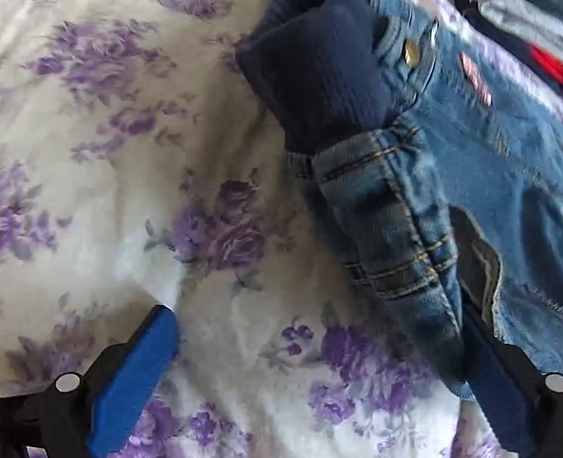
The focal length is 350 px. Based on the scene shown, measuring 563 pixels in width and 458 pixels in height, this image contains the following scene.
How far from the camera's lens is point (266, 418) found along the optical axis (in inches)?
3.88

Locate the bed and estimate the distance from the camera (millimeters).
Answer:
[47,160], 112 millimeters

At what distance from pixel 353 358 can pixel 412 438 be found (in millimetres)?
38

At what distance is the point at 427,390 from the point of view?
0.112 meters

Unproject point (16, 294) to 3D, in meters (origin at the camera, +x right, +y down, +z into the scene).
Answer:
(-0.087, 0.022, 0.089)

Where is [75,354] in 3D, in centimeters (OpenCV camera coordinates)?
(-6.4, 3.9, 9.0)

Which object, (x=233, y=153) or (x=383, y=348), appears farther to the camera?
(x=233, y=153)

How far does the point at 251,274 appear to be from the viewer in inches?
4.73

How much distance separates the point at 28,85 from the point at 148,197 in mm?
88

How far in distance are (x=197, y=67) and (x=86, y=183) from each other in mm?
83

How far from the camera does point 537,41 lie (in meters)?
0.349

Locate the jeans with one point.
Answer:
(458, 160)

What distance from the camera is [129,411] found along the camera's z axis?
7.4cm

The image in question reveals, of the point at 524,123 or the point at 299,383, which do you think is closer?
the point at 299,383

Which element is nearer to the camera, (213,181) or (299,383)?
(299,383)

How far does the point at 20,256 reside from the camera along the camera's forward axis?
9.5 cm

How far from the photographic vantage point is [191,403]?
96mm

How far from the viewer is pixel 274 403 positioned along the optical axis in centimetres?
10.1

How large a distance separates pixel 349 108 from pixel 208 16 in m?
0.133
